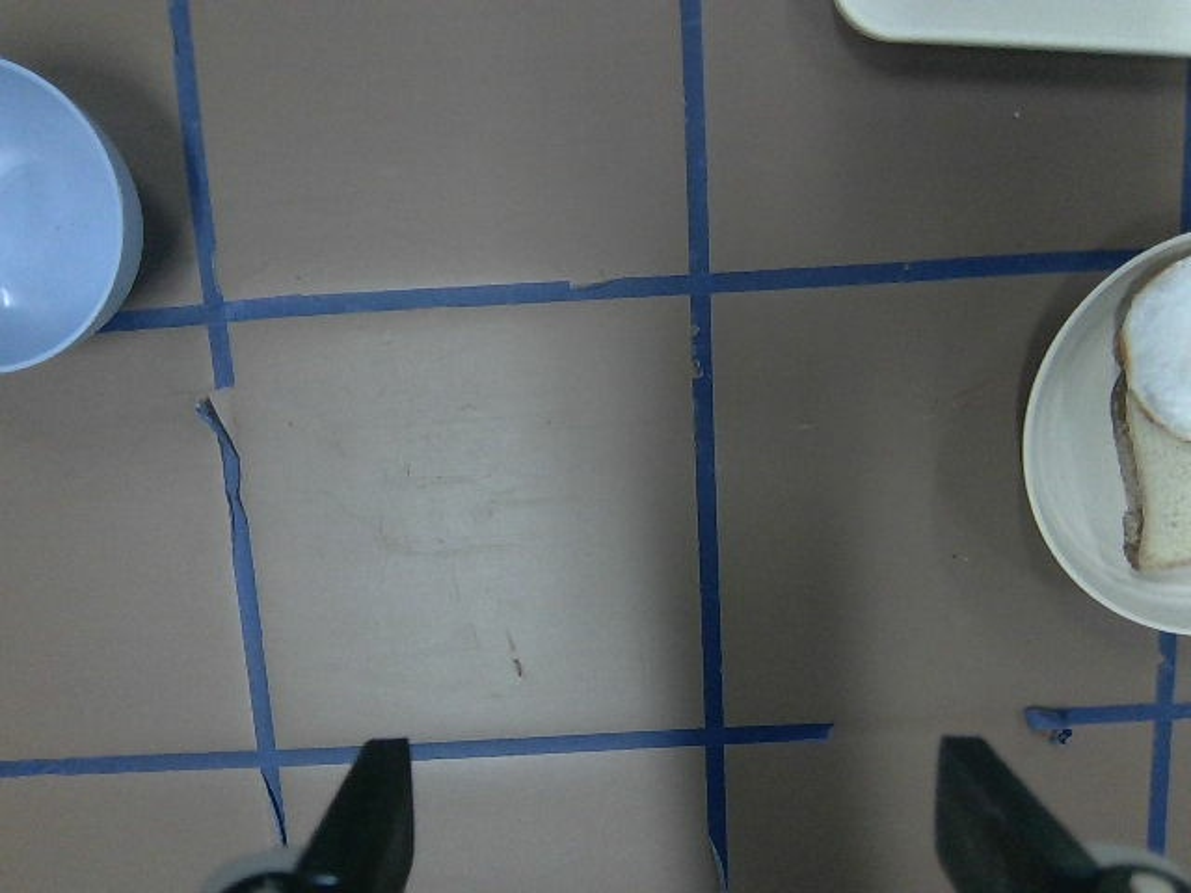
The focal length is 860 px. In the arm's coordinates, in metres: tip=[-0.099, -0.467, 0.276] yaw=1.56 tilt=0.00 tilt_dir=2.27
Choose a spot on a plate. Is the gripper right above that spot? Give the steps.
Plate: pixel (1069, 447)
Spot straight below the gripper: (627, 501)
Offset right in the image ≈ 0.221 m
Offset up in the image ≈ 0.022 m
Image right, in the arm's axes = (cos(yaw), sin(yaw)) = (cos(1.56), sin(1.56)) = (0.011, 1.000)
Image up, in the arm's axes = (-sin(yaw), cos(yaw)) = (-1.000, 0.011)
Move = offset right × image right + offset up × image up = 0.221 × (0.011, 1.000) + 0.022 × (-1.000, 0.011) = (-0.020, 0.221) m
Target = tip + move = (-0.099, -0.467) + (-0.020, 0.221) = (-0.119, -0.246) m
Length of the move = √((-0.020)² + 0.221²) = 0.222 m
Lined up (within 0.02 m)? 0.222 ≥ 0.02, so no
